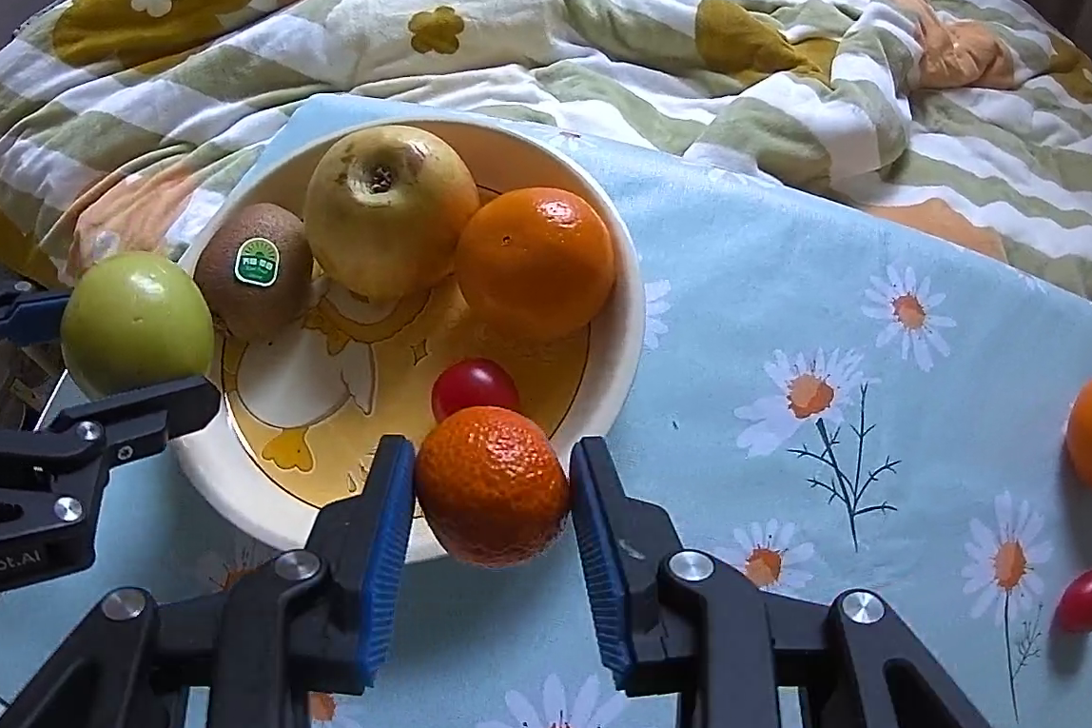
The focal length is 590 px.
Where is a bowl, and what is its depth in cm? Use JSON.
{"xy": [619, 324], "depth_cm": 20.4}
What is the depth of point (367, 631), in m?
0.07
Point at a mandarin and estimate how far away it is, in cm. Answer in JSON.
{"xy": [491, 486], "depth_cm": 11.0}
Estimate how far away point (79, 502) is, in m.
0.10
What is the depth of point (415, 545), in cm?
16.9
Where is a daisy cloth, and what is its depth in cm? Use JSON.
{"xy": [913, 420], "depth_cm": 19.9}
